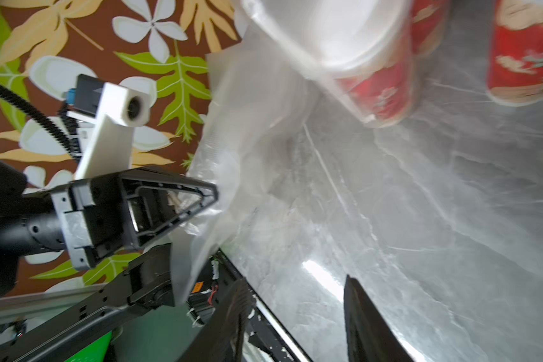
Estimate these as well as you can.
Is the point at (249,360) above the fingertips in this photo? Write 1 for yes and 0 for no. 0
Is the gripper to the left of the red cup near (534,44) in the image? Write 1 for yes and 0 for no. 1
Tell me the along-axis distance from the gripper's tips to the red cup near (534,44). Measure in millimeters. 120
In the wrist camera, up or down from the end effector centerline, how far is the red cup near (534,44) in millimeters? up 94
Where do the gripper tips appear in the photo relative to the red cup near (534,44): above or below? below
